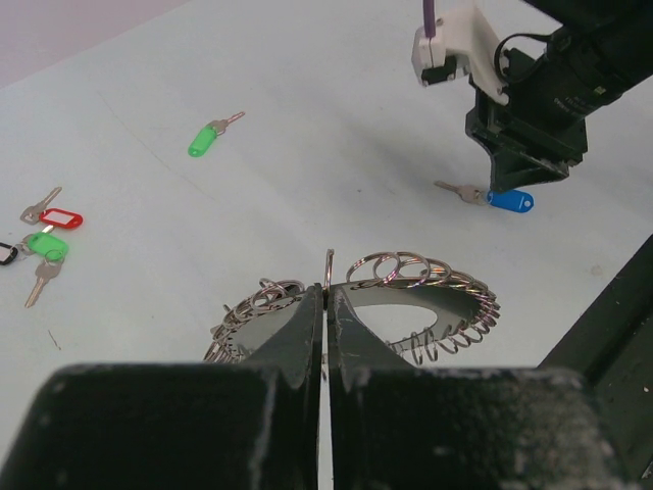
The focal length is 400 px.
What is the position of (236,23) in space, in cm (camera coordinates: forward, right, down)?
(59.8, -14.2, -33.9)

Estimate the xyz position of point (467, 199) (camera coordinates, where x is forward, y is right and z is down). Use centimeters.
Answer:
(43.8, 15.2, -5.4)

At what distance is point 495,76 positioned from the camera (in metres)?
0.29

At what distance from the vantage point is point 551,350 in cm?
36.1

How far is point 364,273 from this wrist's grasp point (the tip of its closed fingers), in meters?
0.25

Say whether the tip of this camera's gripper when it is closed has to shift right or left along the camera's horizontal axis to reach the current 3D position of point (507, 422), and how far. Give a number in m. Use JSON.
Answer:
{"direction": "right", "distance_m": 0.016}

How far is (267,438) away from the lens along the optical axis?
0.117 ft

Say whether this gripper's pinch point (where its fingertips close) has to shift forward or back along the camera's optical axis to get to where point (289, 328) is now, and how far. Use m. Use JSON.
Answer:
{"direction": "back", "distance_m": 0.047}

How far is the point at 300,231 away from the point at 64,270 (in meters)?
0.24

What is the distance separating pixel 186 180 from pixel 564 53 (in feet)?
1.25

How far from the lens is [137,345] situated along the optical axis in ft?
1.20

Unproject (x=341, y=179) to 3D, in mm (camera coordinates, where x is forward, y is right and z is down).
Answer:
(455, 13, -79)

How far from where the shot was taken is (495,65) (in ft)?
0.94

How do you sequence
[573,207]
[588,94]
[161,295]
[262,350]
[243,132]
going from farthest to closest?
1. [243,132]
2. [573,207]
3. [161,295]
4. [588,94]
5. [262,350]

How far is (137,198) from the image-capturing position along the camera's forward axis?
17.55 inches

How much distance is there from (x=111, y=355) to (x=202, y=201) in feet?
0.59

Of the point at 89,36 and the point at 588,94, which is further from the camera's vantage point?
the point at 89,36

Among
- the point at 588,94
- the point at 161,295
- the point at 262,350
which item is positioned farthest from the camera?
the point at 161,295

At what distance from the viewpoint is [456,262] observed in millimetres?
402

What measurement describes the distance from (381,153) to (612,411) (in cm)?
33.7

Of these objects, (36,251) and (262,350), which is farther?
(36,251)

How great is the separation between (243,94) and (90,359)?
0.36m

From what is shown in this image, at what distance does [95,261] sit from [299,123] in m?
0.28

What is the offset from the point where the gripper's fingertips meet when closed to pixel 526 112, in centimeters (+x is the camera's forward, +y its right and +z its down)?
(14.4, 14.8, -11.8)

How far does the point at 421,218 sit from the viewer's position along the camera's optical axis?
0.43 metres

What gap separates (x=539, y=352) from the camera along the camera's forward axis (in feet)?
1.18

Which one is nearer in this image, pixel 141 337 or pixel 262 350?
pixel 262 350
